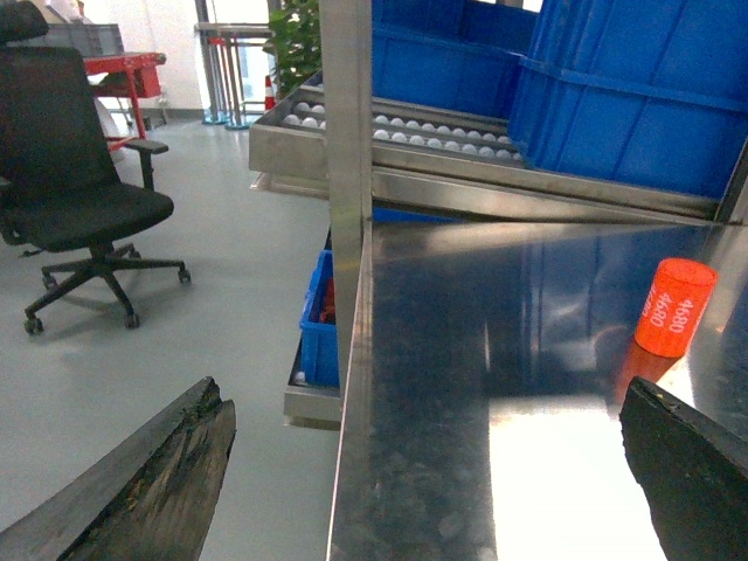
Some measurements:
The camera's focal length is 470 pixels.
**How long is the capacitor at pixel <674, 306> please?**
~4 inches

**Calculate the distance from the upright steel post at pixel <347, 111> to the capacitor at pixel <674, 306>.**
~18 inches

**Can you tell me whether the upright steel post at pixel <347, 111> or the capacitor at pixel <674, 306> is closer to the camera?**
The capacitor

